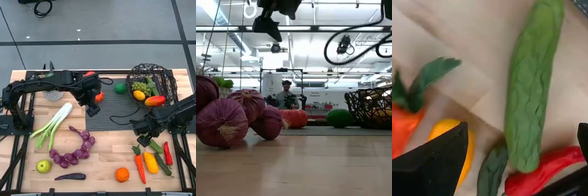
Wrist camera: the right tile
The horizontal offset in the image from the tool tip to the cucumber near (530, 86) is 0.2 inches right.
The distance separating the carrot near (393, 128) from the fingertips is 4.8 inches.
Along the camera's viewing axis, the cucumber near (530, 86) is 5.2 inches out.
